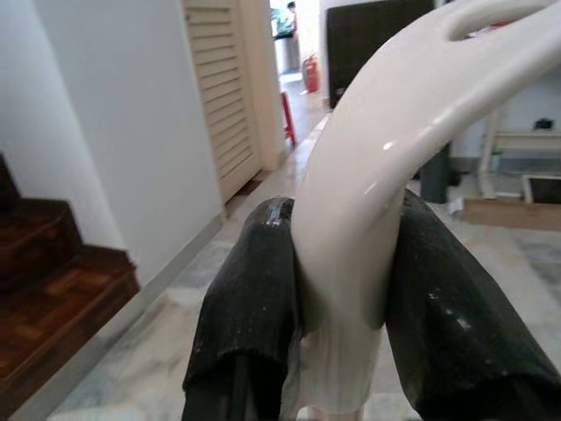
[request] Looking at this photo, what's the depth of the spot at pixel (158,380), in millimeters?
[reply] 941 mm
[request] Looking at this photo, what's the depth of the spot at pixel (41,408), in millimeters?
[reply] 872 mm
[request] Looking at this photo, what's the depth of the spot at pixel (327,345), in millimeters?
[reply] 78 mm
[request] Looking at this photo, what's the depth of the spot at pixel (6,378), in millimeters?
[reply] 807 mm
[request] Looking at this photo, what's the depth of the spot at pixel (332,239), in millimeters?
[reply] 60 mm
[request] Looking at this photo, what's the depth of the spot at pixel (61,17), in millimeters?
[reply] 880 mm
